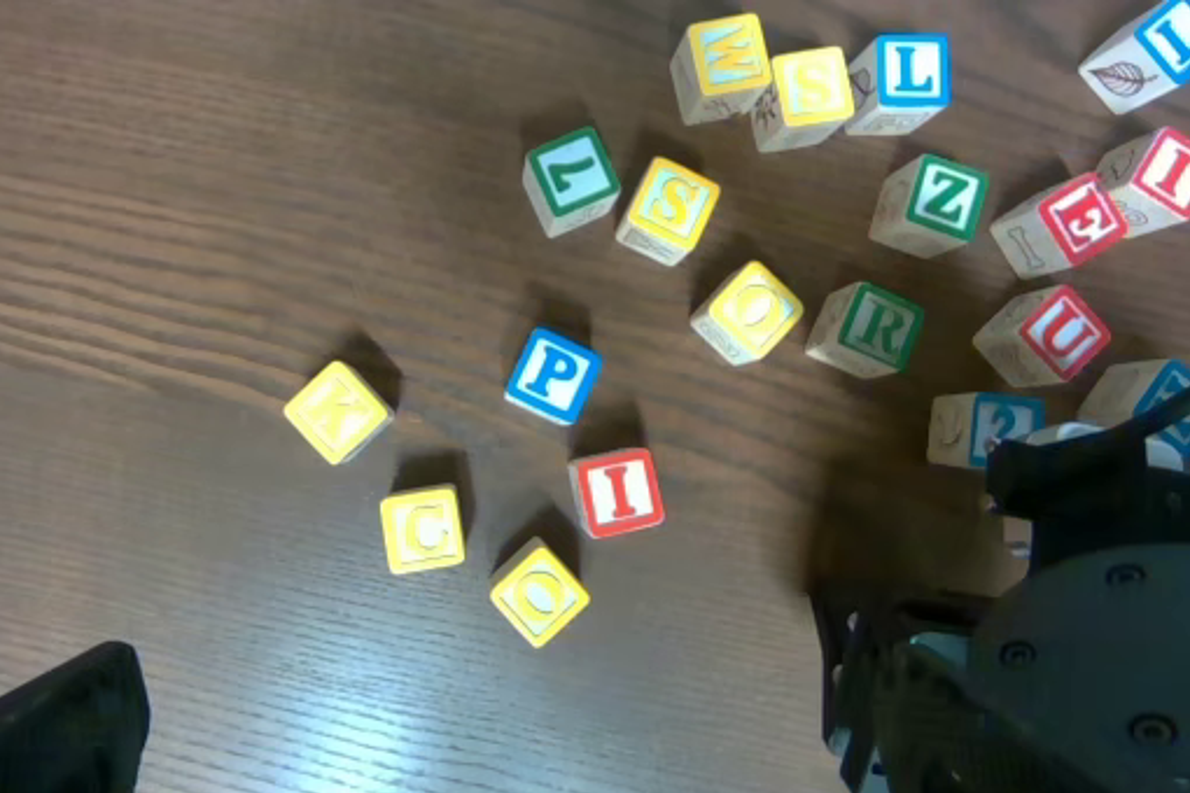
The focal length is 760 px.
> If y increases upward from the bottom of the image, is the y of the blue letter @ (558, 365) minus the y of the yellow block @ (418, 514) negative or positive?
Positive.
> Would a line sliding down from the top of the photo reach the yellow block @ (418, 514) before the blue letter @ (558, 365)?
No.
